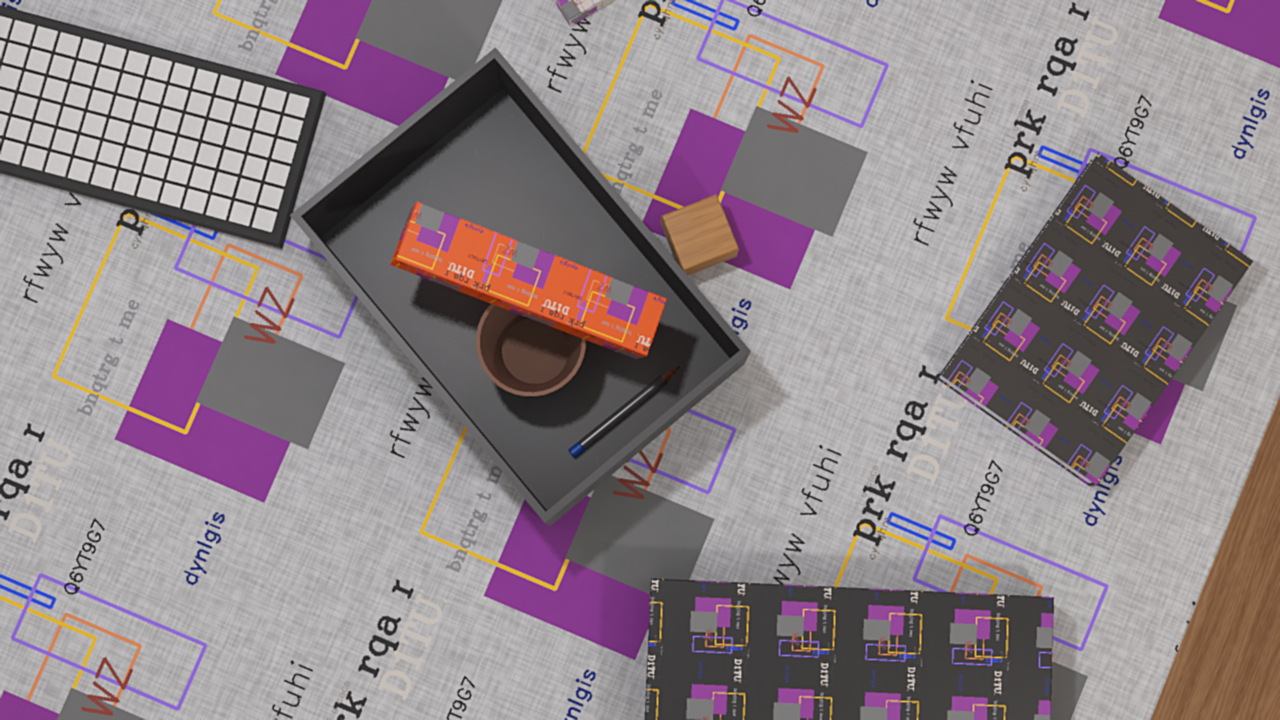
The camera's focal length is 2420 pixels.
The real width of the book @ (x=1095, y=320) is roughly 0.15 meters.
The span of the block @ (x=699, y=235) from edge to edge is 0.05 meters.
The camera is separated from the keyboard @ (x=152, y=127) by 1.93 meters.
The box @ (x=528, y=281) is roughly 0.05 meters across.
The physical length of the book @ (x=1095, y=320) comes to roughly 0.22 meters.
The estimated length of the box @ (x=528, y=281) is 0.20 meters.
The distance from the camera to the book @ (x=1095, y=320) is 1.90 meters.
